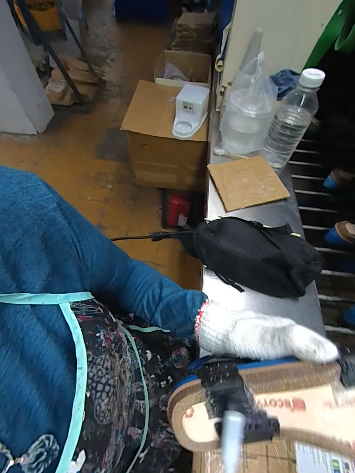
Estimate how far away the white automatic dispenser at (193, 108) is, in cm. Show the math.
Edges: (192, 84), (185, 140)
Physical size ≈ 20.8 cm
Size in pixels = √((192 − 185)² + (140 − 84)²) = 56 px
Focal length ≈ 220 px
Distance = focal length × physical size / size in pixels = 220 × 20.8 / 56 = 81.7 cm
